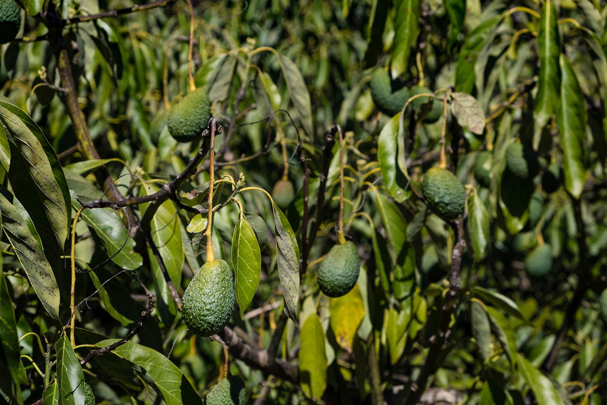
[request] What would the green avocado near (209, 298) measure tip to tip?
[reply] In real life, the green avocado near (209, 298) is about 82 mm long.
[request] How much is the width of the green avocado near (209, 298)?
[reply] To fit around the green avocado near (209, 298), the fingers should spread 52 mm.
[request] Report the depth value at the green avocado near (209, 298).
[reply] The green avocado near (209, 298) sits 807 mm from the camera.
